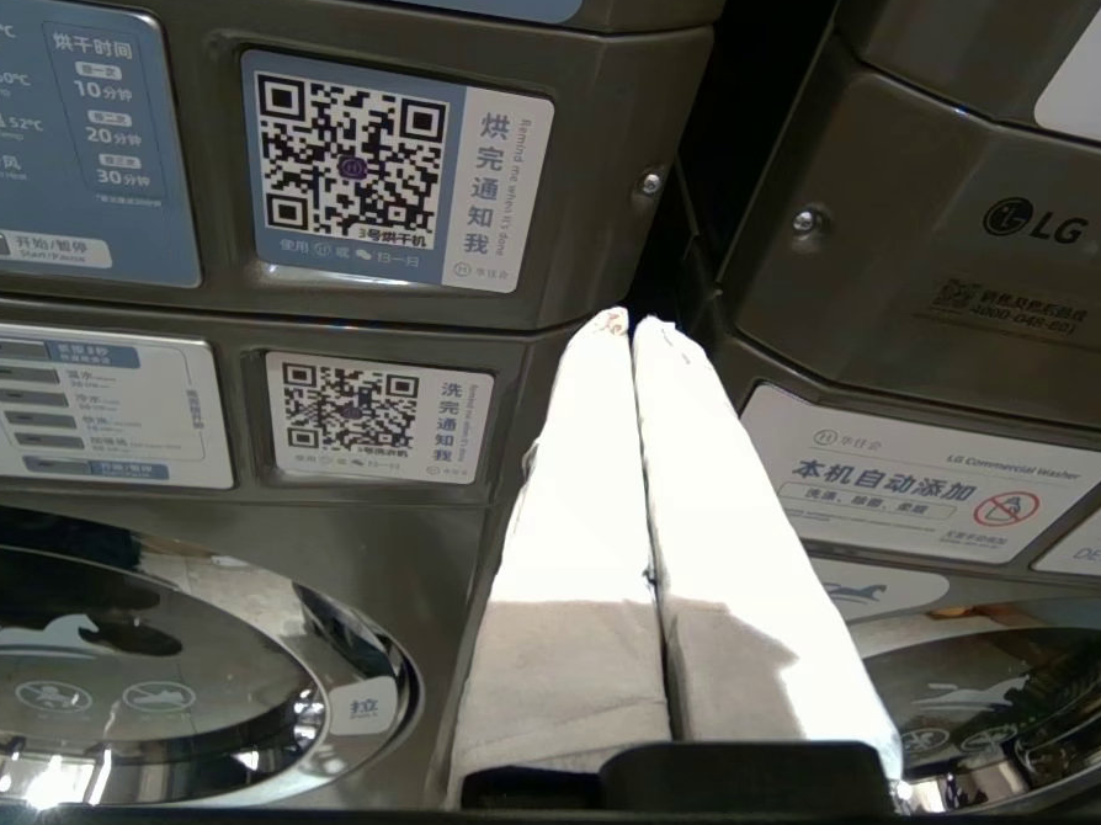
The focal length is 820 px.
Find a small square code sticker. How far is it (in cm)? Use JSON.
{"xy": [372, 420], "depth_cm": 38.0}
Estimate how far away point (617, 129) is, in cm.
28.1
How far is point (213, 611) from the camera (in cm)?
53.4
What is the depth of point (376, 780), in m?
0.789
